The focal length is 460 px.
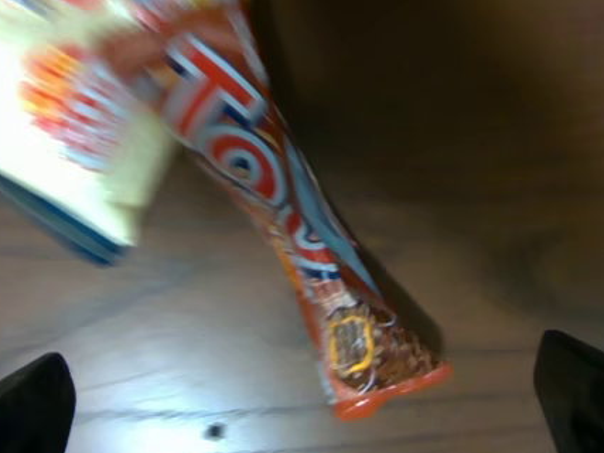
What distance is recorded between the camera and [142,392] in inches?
7.30

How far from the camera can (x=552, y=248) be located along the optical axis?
0.212 meters

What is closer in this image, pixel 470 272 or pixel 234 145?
pixel 234 145

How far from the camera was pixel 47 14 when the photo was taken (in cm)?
13.4

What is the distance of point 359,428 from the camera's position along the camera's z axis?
7.93 inches

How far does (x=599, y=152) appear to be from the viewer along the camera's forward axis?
21.3 centimetres

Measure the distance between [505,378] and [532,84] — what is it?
0.439 feet

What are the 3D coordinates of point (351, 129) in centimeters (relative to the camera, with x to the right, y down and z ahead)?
(2.1, -4.1, 19.4)

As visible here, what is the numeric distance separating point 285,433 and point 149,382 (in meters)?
0.061

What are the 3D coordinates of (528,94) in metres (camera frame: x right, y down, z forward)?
(0.102, -0.060, 0.206)

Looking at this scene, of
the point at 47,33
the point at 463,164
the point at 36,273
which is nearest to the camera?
the point at 47,33

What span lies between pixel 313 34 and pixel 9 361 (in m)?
0.178

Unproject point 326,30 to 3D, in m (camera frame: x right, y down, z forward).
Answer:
(0.010, -0.082, 0.190)

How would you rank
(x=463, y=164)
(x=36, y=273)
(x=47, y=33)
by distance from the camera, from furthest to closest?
(x=463, y=164) → (x=36, y=273) → (x=47, y=33)

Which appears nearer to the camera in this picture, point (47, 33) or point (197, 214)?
point (47, 33)

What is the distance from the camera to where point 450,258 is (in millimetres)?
204

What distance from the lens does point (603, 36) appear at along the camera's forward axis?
210 mm

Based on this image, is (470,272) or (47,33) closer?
(47,33)

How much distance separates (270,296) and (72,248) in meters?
0.080

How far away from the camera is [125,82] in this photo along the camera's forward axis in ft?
0.452

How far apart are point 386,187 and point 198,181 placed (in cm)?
7.9

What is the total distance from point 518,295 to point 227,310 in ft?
0.430

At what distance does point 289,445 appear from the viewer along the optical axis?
0.197 m
